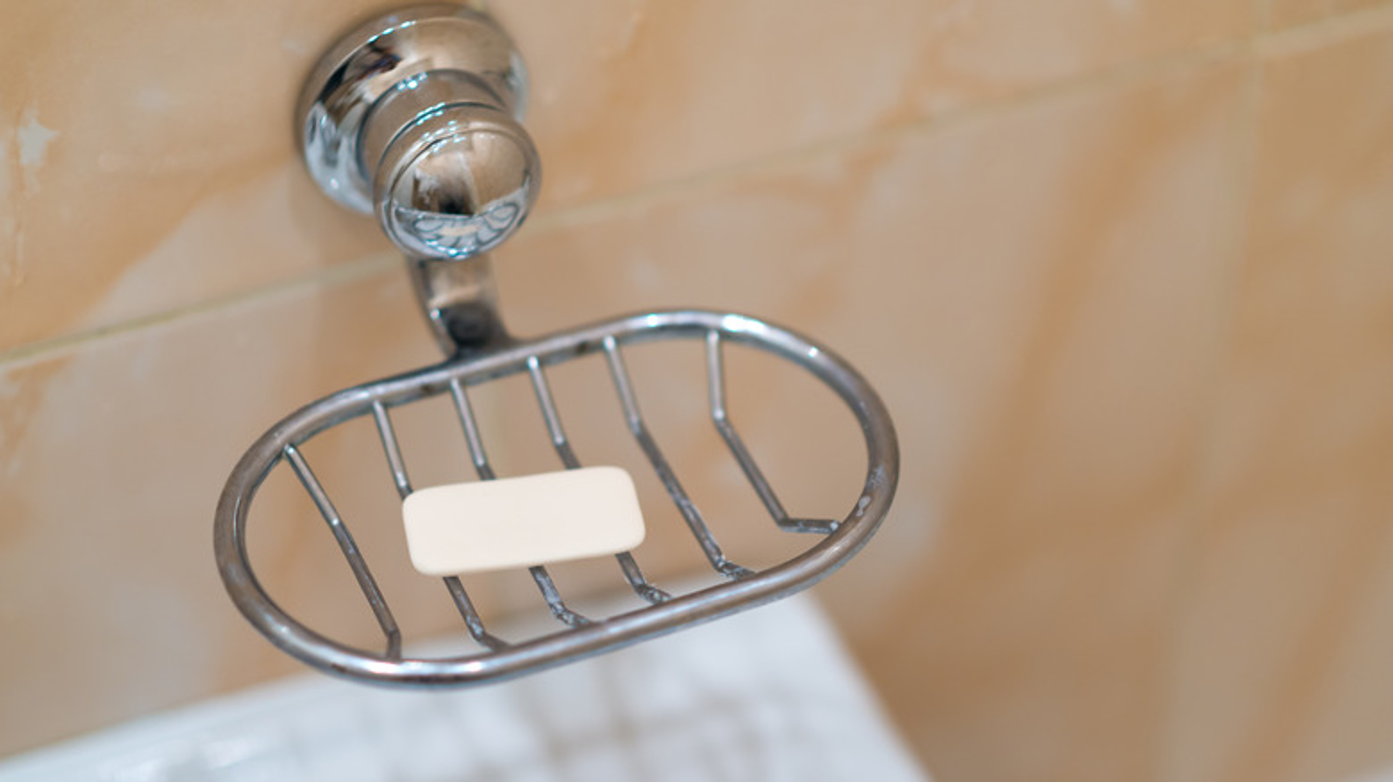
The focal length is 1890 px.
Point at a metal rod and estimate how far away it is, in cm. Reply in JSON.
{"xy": [490, 475], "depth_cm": 40.2}
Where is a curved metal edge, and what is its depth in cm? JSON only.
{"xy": [595, 632], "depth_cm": 34.7}
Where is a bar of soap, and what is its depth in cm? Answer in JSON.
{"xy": [522, 520], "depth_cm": 36.8}
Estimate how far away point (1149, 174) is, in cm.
48.6
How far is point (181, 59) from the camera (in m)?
0.38
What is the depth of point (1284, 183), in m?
0.50
